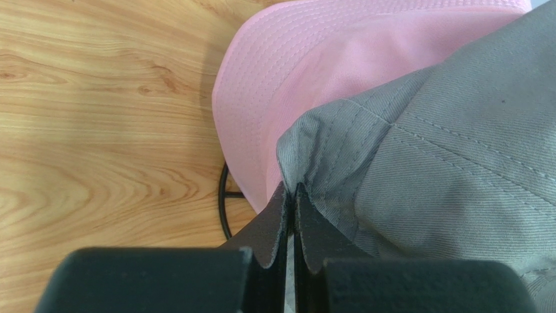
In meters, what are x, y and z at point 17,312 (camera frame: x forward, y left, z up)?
(0.181, 0.140, -0.083)

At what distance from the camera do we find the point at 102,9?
225 millimetres

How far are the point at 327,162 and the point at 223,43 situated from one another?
0.190m

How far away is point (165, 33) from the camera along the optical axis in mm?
251

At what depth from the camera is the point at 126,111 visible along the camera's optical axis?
227 mm

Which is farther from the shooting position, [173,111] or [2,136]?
[173,111]

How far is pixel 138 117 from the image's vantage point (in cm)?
23.2

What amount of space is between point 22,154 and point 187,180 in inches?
3.89

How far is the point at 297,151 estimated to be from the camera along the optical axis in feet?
0.446

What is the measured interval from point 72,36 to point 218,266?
0.236 metres

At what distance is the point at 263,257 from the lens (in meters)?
0.071

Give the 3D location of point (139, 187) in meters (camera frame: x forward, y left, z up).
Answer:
(0.226, 0.095, -0.021)

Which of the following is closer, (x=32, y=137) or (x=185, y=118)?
(x=32, y=137)

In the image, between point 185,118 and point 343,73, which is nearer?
point 343,73

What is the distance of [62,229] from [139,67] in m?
0.117

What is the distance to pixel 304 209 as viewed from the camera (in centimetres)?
10.9

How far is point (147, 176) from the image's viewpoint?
231 mm
